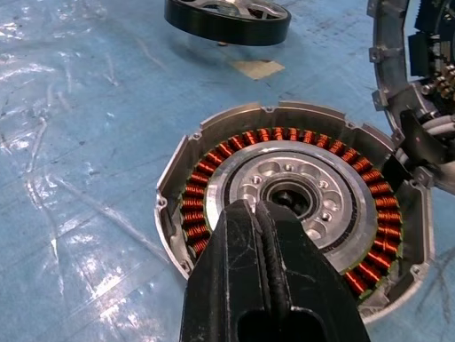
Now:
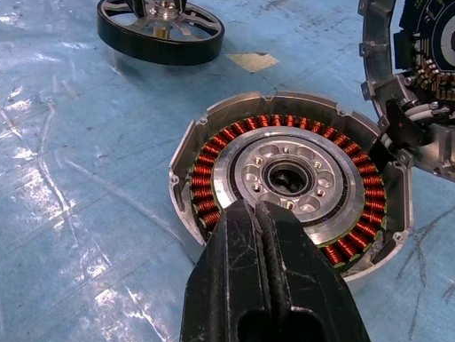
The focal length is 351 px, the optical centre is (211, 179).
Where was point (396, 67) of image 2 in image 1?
[412, 73]
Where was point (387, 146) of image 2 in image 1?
[402, 162]
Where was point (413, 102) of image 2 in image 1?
[432, 114]
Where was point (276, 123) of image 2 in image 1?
[277, 137]
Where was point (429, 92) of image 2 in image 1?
[451, 103]
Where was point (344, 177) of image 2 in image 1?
[353, 198]
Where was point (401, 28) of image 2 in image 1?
[417, 30]
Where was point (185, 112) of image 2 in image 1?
[183, 125]
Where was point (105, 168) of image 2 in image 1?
[95, 186]
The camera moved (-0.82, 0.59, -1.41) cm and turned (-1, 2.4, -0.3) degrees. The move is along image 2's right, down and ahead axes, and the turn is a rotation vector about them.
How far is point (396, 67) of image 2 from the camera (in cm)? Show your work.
In image 1: (412, 73)
Lens distortion: small
Corrected for the turn = (412, 73) rotated by (1, -2.4, 0.3) degrees = (394, 70)
Disparity in y = 70 - 67 = 3 px, too small to triangulate
Depth ~ 13.5 cm
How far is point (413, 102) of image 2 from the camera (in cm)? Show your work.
In image 1: (432, 114)
Lens distortion: small
Corrected for the turn = (432, 114) rotated by (1, -2.4, 0.3) degrees = (413, 110)
Disparity in y = 110 - 102 = 8 px, too small to triangulate
Depth ~ 13.0 cm
